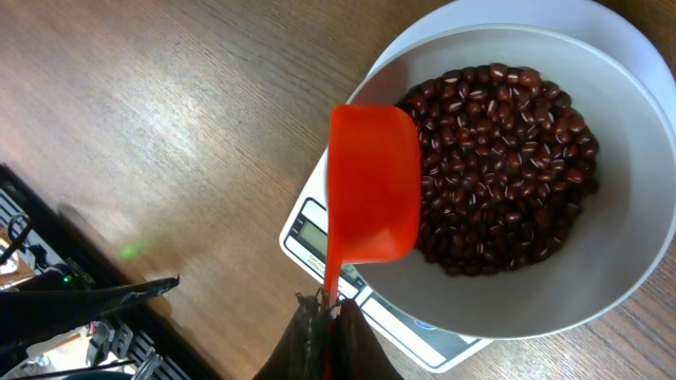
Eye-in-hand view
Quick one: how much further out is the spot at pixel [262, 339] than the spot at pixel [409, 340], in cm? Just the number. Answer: 9.1
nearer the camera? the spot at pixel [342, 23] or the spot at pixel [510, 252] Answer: spot at pixel [510, 252]
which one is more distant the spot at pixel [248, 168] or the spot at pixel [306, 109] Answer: spot at pixel [248, 168]
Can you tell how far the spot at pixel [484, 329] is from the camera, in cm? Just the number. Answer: 13.9
